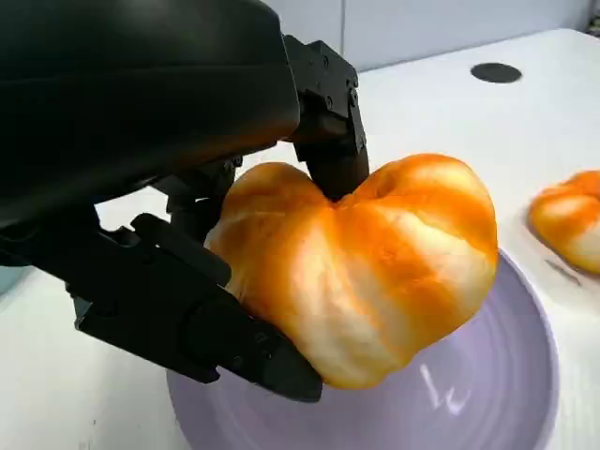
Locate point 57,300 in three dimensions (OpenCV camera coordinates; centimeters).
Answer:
(-17.1, 5.1, 25.3)

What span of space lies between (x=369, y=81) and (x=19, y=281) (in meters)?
0.413

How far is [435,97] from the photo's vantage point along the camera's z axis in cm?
41.8

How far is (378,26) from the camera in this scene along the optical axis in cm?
43.0

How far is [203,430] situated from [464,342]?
0.144 metres

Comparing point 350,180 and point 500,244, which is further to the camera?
point 500,244

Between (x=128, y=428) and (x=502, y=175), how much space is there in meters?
0.326

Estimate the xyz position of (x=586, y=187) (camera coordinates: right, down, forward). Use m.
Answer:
(0.196, -0.027, 0.254)

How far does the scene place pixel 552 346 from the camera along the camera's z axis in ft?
0.583

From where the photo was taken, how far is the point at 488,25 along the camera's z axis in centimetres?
47.6

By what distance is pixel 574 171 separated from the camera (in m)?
0.313

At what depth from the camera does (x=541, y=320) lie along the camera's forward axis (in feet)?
0.623

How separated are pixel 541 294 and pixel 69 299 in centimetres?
31.3

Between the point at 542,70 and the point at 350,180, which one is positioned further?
the point at 542,70

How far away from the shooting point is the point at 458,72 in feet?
1.507

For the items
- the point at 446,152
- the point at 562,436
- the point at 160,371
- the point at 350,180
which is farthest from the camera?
the point at 446,152

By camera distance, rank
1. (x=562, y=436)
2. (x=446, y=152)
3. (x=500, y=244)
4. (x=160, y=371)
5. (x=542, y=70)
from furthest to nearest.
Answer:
(x=542, y=70) → (x=446, y=152) → (x=500, y=244) → (x=160, y=371) → (x=562, y=436)

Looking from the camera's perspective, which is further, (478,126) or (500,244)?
(478,126)

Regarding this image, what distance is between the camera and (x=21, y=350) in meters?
0.228

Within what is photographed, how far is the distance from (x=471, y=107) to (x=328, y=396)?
1.131 ft

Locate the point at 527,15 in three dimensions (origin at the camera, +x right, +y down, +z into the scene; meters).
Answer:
(0.295, -0.282, 0.485)

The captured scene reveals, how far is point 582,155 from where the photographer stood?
32.7 centimetres

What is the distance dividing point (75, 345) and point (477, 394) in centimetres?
23.5
